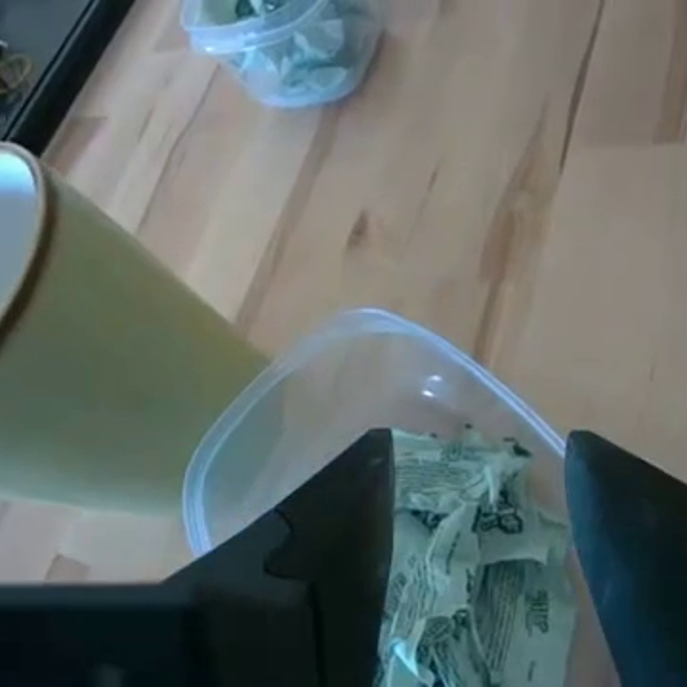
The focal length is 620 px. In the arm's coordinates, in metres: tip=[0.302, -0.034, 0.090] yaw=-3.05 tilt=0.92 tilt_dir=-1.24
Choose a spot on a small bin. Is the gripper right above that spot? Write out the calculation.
Small bin: pixel (298, 50)
Spot straight below the gripper: (543, 546)
Error right in the image: about -0.087 m
Error up in the image: about 0.225 m
Image right, in the arm's axes = (cos(yaw), sin(yaw)) = (cos(-3.05), sin(-3.05)) = (-0.996, -0.091)
Image up, in the arm's axes = (-sin(yaw), cos(yaw)) = (0.091, -0.996)
Move = error right * image right + error up * image up = -0.087 * (-0.996, -0.091) + 0.225 * (0.091, -0.996) = (0.107, -0.216) m
Goal = tip + move = (0.302, -0.034) + (0.107, -0.216) = (0.409, -0.250) m
Distance to move = sqrt(0.107^2 + (-0.216)^2) = 0.241 m
Lined up (within 0.02 m)? 0.241 >= 0.02, so no
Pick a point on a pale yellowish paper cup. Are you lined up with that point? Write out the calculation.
Pale yellowish paper cup: pixel (27, 369)
Spot straight below the gripper: (543, 546)
Error right in the image: about -0.107 m
Error up in the image: about 0.031 m
Image right, in the arm's axes = (cos(yaw), sin(yaw)) = (cos(-3.05), sin(-3.05)) = (-0.996, -0.091)
Image up, in the arm's axes = (-sin(yaw), cos(yaw)) = (0.091, -0.996)
Move = error right * image right + error up * image up = -0.107 * (-0.996, -0.091) + 0.031 * (0.091, -0.996) = (0.109, -0.021) m
Goal = tip + move = (0.302, -0.034) + (0.109, -0.021) = (0.411, -0.055) m
Distance to move = sqrt(0.109^2 + (-0.021)^2) = 0.111 m
Lined up (within 0.02 m)? 0.111 >= 0.02, so no
